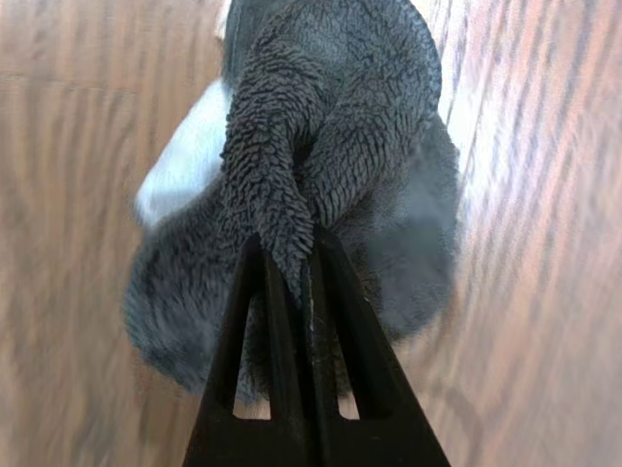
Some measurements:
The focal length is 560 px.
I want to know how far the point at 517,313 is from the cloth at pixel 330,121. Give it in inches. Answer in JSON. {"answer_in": 5.7}
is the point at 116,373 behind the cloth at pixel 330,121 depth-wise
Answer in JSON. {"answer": true}
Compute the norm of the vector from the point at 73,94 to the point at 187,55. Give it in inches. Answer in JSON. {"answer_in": 1.9}
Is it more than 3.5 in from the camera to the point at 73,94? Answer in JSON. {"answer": true}
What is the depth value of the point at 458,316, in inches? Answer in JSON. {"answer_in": 9.6}
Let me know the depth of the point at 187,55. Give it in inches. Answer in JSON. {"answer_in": 8.4}
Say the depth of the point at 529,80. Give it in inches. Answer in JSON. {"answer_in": 8.9}
